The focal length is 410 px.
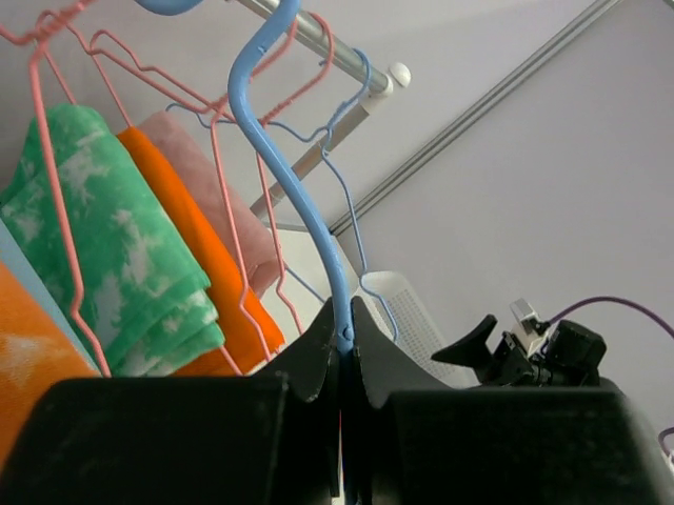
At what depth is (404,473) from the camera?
0.096 feet

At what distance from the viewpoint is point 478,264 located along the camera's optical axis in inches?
41.63

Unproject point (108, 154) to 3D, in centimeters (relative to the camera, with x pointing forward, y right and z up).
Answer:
(35.1, -20.1, 8.5)

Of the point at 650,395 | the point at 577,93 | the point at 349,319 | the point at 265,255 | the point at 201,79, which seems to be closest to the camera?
the point at 349,319

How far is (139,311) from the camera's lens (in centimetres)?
34.3

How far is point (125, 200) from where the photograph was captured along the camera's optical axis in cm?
34.4

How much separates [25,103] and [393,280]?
33.71 inches

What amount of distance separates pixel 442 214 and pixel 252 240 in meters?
0.748

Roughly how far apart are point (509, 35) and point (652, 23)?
31.3 cm

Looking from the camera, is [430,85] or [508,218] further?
[508,218]

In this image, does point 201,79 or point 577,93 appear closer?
point 201,79

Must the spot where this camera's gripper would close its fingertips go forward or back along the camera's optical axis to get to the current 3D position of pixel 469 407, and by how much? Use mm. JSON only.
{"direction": "back", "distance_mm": 117}

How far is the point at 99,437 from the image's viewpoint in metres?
0.032

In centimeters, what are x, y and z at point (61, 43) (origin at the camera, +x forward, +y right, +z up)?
(44.0, -30.4, 22.7)

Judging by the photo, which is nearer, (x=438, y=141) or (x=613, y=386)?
(x=613, y=386)

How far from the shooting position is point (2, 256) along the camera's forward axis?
261mm

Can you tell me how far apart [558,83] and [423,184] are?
0.398 meters

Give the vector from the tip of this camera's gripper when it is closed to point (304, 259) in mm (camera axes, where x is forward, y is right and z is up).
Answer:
(880, -95, 4)

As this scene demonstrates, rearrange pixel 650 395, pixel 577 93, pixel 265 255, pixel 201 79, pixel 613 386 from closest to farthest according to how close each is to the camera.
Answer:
pixel 265 255 < pixel 201 79 < pixel 613 386 < pixel 650 395 < pixel 577 93

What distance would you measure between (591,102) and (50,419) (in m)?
1.132

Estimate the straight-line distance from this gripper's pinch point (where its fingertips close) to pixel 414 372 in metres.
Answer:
0.069

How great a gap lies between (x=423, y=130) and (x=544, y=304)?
0.514m

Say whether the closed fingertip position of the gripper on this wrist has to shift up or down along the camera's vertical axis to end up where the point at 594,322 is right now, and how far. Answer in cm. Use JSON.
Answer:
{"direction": "down", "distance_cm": 13.8}

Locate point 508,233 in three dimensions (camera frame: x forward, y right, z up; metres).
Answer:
(1.021, 0.413, 0.050)

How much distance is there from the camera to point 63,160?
13.73 inches

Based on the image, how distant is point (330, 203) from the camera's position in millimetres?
1122

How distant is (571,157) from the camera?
0.950 metres
